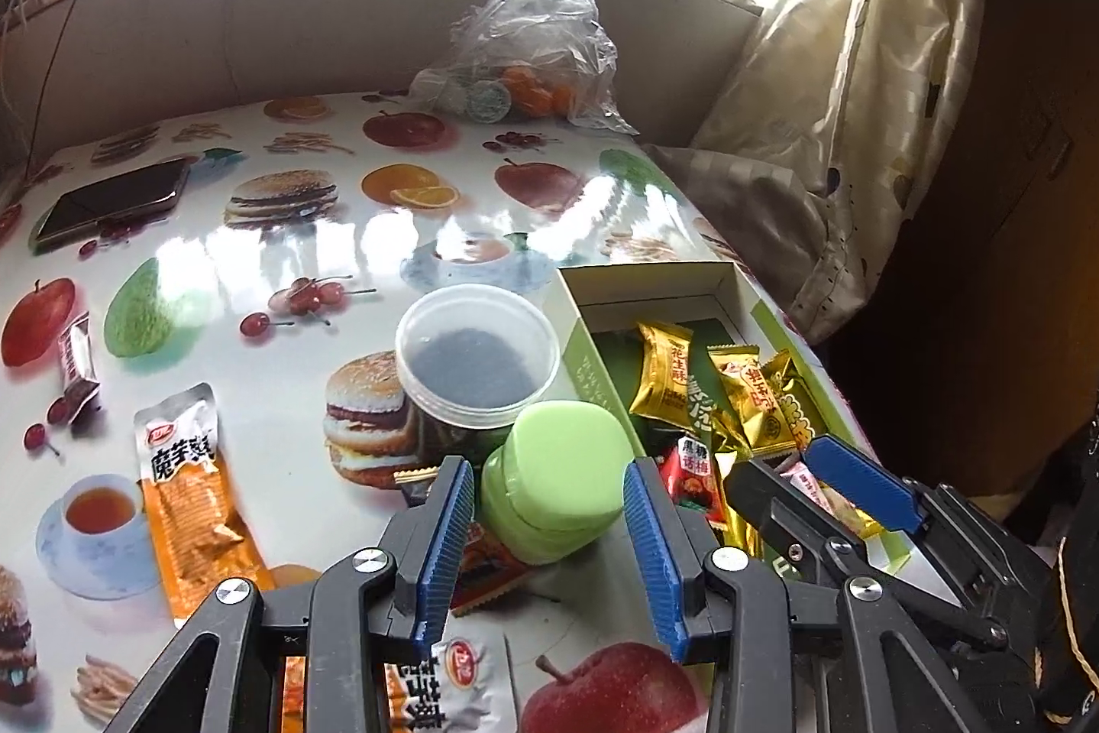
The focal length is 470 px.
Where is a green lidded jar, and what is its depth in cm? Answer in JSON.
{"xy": [560, 481], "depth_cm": 15.9}
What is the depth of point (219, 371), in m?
0.214
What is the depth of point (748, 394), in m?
0.264
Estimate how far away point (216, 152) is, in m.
0.334
